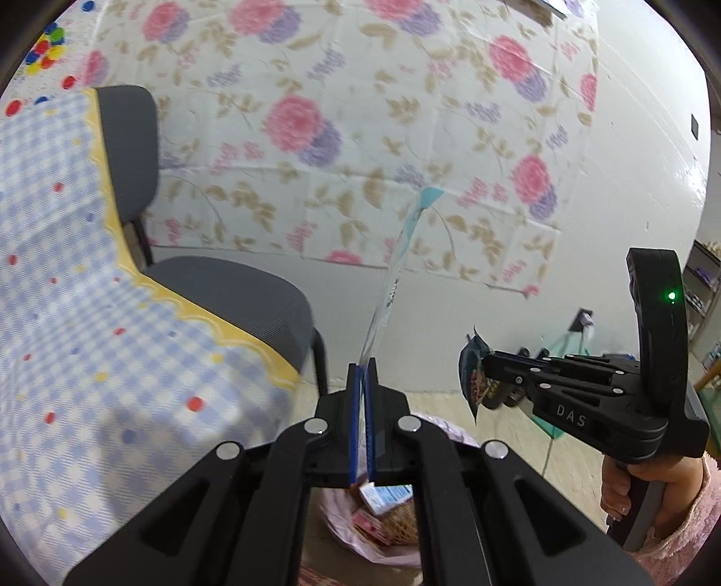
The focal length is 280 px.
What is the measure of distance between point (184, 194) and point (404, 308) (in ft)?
1.860

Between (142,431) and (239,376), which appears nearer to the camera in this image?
(142,431)

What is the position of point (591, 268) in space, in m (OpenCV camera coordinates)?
(0.674, -0.104, 0.595)

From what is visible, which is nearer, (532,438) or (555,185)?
(555,185)

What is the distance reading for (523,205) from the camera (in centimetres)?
50.8

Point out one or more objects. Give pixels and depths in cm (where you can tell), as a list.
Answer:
- grey chair (225, 288): 33.6 cm
- floral cloth (361, 135): 43.6 cm
- clear dried-mango bag (397, 270)
- wrapper (473, 374): 19.6 cm

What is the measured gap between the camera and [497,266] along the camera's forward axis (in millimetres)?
593

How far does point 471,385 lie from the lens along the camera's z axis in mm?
198

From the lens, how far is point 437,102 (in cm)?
39.6

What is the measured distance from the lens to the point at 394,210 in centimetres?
52.1

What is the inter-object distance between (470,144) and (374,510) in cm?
70.7

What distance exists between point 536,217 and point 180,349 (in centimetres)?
69.8

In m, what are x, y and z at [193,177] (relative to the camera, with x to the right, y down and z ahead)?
(-0.342, -0.262, 0.456)

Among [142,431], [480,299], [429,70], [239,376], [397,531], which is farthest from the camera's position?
[480,299]

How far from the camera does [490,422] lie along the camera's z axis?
0.766 meters

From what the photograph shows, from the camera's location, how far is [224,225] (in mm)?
521

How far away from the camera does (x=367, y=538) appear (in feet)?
1.224

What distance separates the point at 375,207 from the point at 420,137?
165 millimetres
